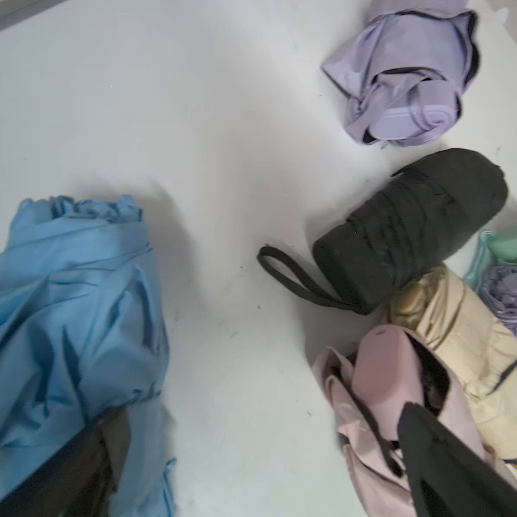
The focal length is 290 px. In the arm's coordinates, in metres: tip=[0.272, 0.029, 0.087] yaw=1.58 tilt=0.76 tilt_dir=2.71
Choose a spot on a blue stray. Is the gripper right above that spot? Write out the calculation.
Blue stray: at (44, 335)
Where the gripper would land: (214, 373)
Error right in the image ≈ -0.069 m
Error up in the image ≈ 0.025 m
Image right, in the arm's axes = (cos(yaw), sin(yaw)) = (cos(1.58), sin(1.58)) = (-0.009, 1.000)
Image up, in the arm's axes = (-sin(yaw), cos(yaw)) = (-1.000, -0.009)
Move = error right × image right + error up × image up = -0.069 × (-0.009, 1.000) + 0.025 × (-1.000, -0.009) = (-0.024, -0.069) m
Target = tip + move = (0.272, 0.029) + (-0.024, -0.069) = (0.248, -0.040) m
Length of the move = √((-0.024)² + (-0.069)²) = 0.073 m
Lined up (within 0.02 m)? 0.073 ≥ 0.02, so no
